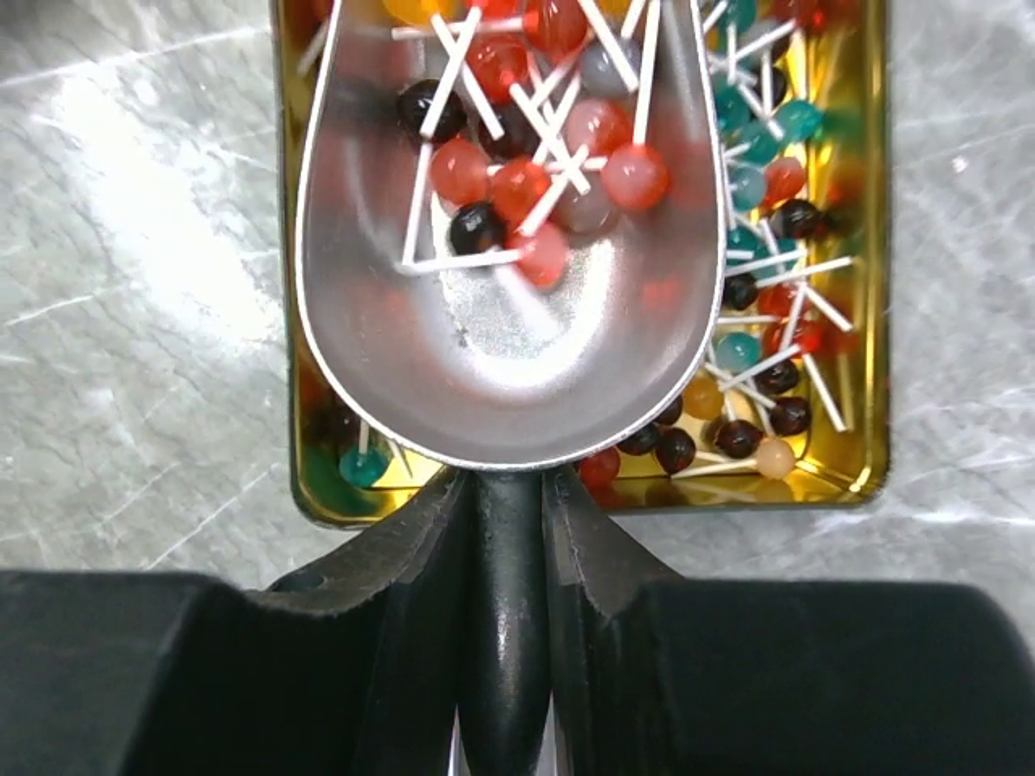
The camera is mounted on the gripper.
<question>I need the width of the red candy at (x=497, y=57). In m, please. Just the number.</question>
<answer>0.014</answer>
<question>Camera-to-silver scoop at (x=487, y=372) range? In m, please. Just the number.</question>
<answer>0.128</answer>
